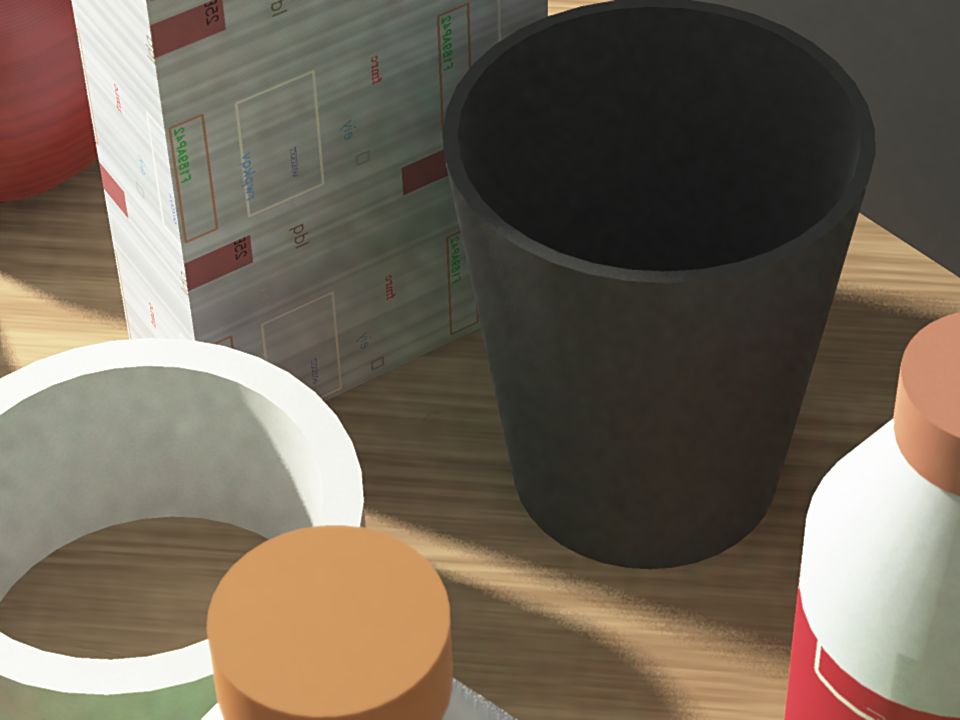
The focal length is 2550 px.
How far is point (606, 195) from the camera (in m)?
0.554
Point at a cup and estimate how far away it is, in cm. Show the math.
Pixel: (666, 182)
Opposite edges: (458, 222), (823, 331)
Apparent span = √((823 − 458)² + (331 − 222)²) = 381 px
Actual span ≈ 7.7 cm
Distance = focal length × actual span / apparent span = 2550 × 7.7 / 381 = 51.5 cm
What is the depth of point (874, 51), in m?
0.591
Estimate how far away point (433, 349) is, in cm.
59.5
